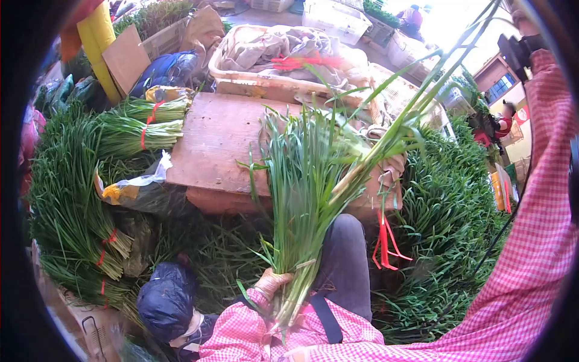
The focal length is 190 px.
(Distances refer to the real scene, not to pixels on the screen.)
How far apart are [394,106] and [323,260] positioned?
113.1 cm

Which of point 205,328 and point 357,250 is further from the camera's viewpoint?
point 357,250

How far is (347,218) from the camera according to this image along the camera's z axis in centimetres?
43.7

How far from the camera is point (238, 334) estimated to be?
0.25m

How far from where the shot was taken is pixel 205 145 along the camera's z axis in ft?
1.52

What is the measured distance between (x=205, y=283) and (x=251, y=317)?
0.30m

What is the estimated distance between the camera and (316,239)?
40.5cm

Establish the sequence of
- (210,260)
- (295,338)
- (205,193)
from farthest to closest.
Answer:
(210,260)
(205,193)
(295,338)

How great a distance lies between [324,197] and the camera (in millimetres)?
400

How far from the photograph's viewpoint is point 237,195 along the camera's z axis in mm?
454

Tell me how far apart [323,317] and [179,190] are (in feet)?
1.83

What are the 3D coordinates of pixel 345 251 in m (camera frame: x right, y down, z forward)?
(0.101, 0.160, 0.395)

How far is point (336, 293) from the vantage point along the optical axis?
0.36 metres

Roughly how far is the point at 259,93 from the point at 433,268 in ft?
2.91

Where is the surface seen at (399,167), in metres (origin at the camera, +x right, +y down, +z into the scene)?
(0.352, -0.051, 0.600)

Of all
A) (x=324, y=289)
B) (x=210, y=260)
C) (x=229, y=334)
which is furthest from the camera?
(x=210, y=260)

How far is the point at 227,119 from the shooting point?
509mm

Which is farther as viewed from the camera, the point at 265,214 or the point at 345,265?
the point at 265,214

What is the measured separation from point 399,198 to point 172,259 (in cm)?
85.8

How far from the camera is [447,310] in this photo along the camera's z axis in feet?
1.14

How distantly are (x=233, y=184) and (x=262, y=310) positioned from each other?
0.32 meters

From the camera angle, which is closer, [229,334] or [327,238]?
[229,334]

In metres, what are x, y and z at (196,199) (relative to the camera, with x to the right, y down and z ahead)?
(-0.278, 0.049, 0.437)
